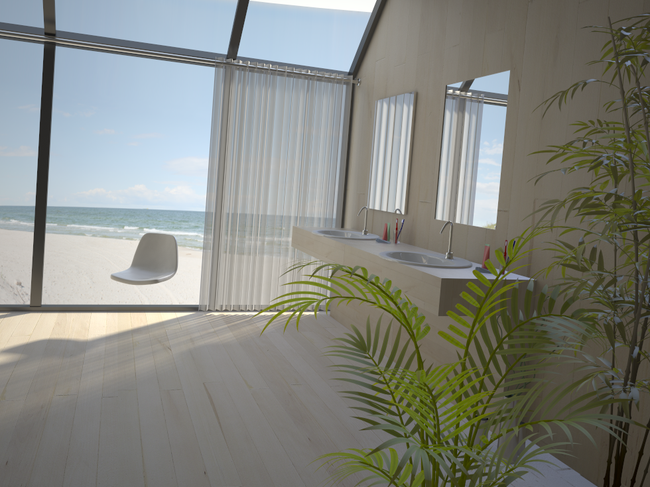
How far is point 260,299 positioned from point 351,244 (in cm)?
143

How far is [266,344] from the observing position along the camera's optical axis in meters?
4.17

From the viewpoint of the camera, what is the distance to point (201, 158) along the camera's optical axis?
14.7 m

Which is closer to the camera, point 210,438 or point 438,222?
point 210,438

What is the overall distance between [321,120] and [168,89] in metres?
10.5

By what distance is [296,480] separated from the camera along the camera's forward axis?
2.36 metres

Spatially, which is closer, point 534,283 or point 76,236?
point 534,283

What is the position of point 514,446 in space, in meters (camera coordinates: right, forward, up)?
(0.83, 2.64, -0.89)

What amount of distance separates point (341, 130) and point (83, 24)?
1105 cm

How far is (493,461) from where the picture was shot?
4.95ft

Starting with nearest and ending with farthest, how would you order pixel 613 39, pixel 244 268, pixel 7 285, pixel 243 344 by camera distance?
pixel 613 39 < pixel 243 344 < pixel 244 268 < pixel 7 285

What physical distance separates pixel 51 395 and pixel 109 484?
96 cm

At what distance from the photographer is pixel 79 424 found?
2.69 m

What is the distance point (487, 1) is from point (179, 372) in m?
2.79

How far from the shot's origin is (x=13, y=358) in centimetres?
348

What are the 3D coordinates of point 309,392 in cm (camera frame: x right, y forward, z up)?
(-9, 331, -82)

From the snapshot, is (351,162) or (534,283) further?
(351,162)

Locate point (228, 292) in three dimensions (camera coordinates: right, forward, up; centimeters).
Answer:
(-81, 496, -41)

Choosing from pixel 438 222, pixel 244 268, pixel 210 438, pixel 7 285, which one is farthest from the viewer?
pixel 7 285

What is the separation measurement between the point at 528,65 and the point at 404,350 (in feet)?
6.57

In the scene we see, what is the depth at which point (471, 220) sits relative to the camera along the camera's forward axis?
3417mm

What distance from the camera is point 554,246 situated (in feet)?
9.10

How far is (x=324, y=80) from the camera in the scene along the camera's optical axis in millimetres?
4940
